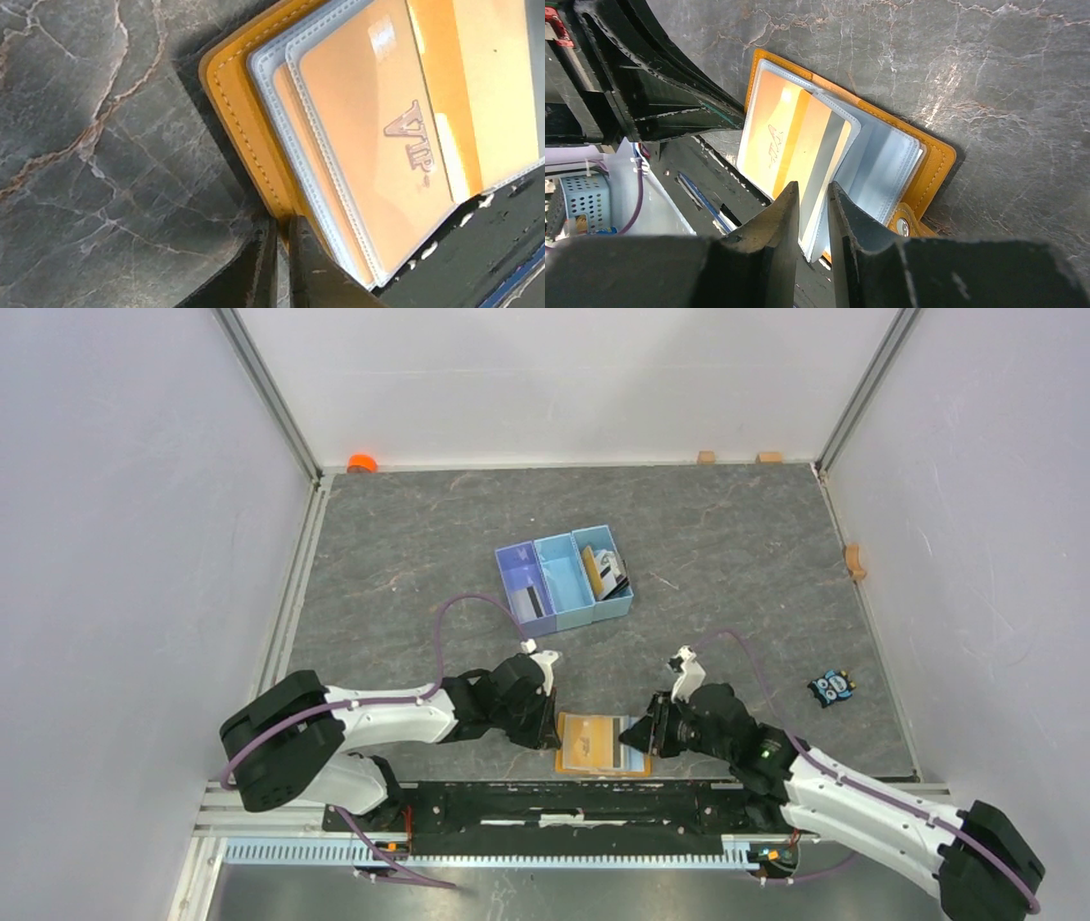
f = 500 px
<question>Which is the more distant of point (77, 180) and the gold credit card marked VIP @ (380, 129)?</question>
<answer>the gold credit card marked VIP @ (380, 129)</answer>
<question>Camera distance of point (477, 261)? Give it in mm. Roughly is fine. Don't use digits.</question>
<answer>two hundred seventeen millimetres</answer>
<question>If you measured from the camera, would point (432, 291) or point (286, 115) be closer?</question>
<answer>point (286, 115)</answer>
<question>Point (98, 175) — depth? Give it in mm. Roughly is fine. Don't use digits.</question>
<answer>one hundred twenty-one millimetres</answer>
